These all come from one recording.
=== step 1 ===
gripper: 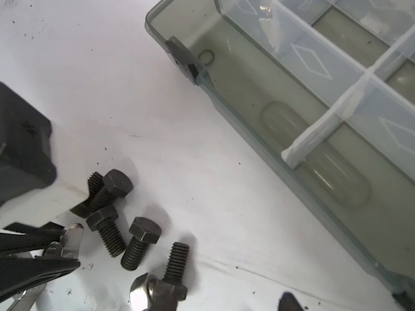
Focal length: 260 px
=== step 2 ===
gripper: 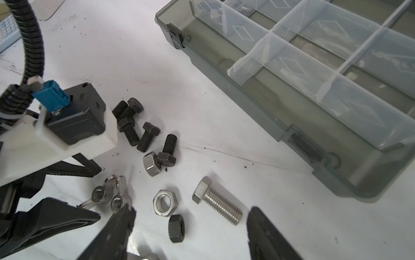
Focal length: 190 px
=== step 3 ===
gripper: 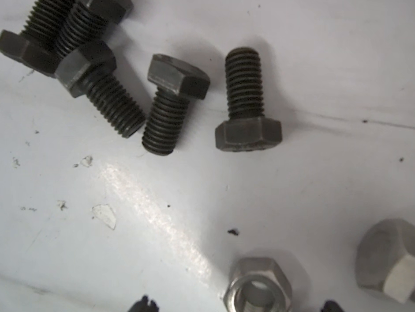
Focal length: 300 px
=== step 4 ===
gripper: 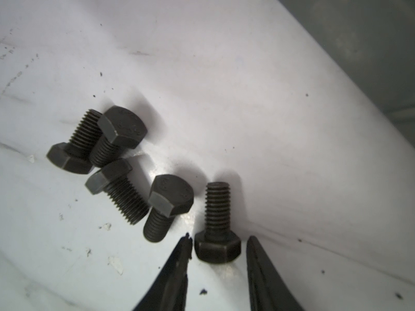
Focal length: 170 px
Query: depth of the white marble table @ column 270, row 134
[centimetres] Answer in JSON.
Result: {"answer_cm": 9.0}
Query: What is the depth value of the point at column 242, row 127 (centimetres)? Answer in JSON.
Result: {"answer_cm": 9.3}
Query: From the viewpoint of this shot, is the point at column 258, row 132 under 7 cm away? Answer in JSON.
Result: {"answer": false}
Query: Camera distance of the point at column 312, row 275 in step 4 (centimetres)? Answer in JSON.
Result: {"answer_cm": 9.2}
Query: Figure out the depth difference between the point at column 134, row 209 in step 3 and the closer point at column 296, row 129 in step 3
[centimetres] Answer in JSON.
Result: {"answer_cm": 2.3}
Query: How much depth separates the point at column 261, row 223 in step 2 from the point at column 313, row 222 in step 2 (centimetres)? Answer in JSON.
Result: {"answer_cm": 11.5}
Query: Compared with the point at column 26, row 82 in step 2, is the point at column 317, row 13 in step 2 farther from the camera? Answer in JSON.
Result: {"answer": true}
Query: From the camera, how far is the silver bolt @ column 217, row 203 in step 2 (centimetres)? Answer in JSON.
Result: {"answer_cm": 20.2}
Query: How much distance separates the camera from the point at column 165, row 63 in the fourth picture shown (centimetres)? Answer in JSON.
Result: {"answer_cm": 10.0}
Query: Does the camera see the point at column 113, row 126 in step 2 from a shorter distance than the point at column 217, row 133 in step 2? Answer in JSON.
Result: {"answer": true}
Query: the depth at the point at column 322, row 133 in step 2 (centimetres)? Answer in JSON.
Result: {"answer_cm": 22.2}
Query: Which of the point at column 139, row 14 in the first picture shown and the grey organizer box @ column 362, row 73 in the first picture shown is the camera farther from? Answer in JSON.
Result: {"answer": "point at column 139, row 14 in the first picture shown"}
